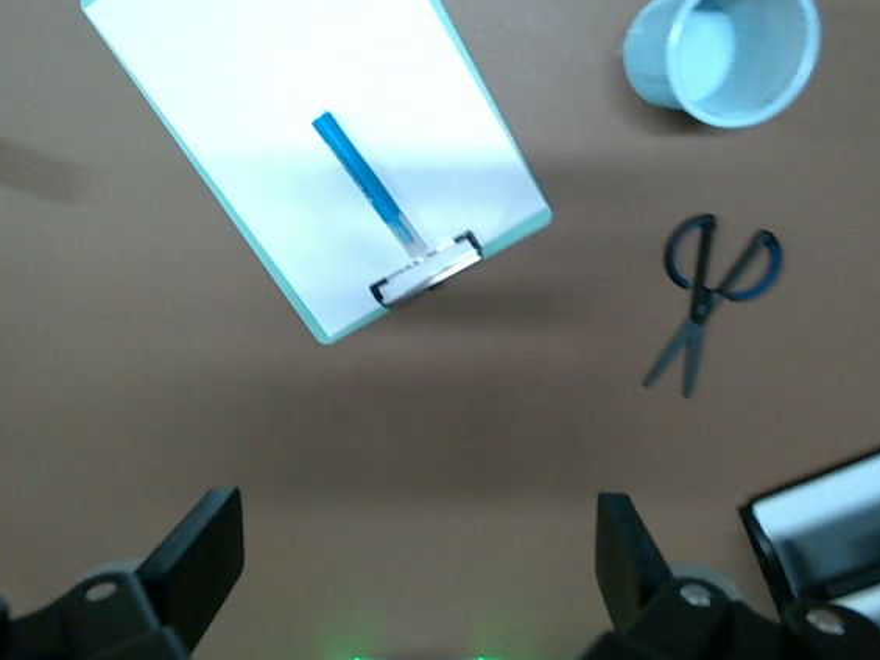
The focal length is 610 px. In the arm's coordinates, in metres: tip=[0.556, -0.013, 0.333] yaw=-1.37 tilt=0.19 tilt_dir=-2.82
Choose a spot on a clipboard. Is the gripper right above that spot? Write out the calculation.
Clipboard: pixel (254, 25)
Going straight down, the gripper lands at: (436, 238)
Gap right in the picture ≈ -0.128 m
Gap up in the picture ≈ 0.159 m
Picture right, in the arm's axes = (cos(yaw), sin(yaw)) = (cos(-1.37), sin(-1.37)) = (0.199, -0.980)
Picture up, in the arm's axes = (-sin(yaw), cos(yaw)) = (0.980, 0.199)
Move = gap right × picture right + gap up × picture up = -0.128 × (0.199, -0.980) + 0.159 × (0.980, 0.199) = (0.130, 0.157) m
Goal = tip + move = (0.556, -0.013) + (0.130, 0.157) = (0.686, 0.144) m
Distance to move = √(0.130² + 0.157²) = 0.204 m
Lined up (within 0.02 m)? 0.204 ≥ 0.02, so no
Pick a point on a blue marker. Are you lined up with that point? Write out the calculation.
Blue marker: pixel (376, 193)
Going straight down, the gripper lands at: (436, 238)
Gap right in the picture ≈ -0.045 m
Gap up in the picture ≈ 0.038 m
Picture right, in the arm's axes = (cos(yaw), sin(yaw)) = (cos(-1.37), sin(-1.37)) = (0.199, -0.980)
Picture up, in the arm's axes = (-sin(yaw), cos(yaw)) = (0.980, 0.199)
Move = gap right × picture right + gap up × picture up = -0.045 × (0.199, -0.980) + 0.038 × (0.980, 0.199) = (0.028, 0.052) m
Goal = tip + move = (0.556, -0.013) + (0.028, 0.052) = (0.584, 0.039) m
Distance to move = √(0.028² + 0.052²) = 0.059 m
Lined up (within 0.02 m)? 0.059 ≥ 0.02, so no
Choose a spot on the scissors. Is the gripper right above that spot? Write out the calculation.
Scissors: pixel (687, 340)
Going straight down, the gripper lands at: (436, 238)
Gap right in the picture ≈ 0.214 m
Gap up in the picture ≈ -0.093 m
Picture right, in the arm's axes = (cos(yaw), sin(yaw)) = (cos(-1.37), sin(-1.37)) = (0.199, -0.980)
Picture up, in the arm's axes = (-sin(yaw), cos(yaw)) = (0.980, 0.199)
Move = gap right × picture right + gap up × picture up = 0.214 × (0.199, -0.980) + (-0.093) × (0.980, 0.199) = (-0.049, -0.228) m
Goal = tip + move = (0.556, -0.013) + (-0.049, -0.228) = (0.507, -0.241) m
Distance to move = √((-0.049)² + (-0.228)²) = 0.233 m
Lined up (within 0.02 m)? 0.233 ≥ 0.02, so no
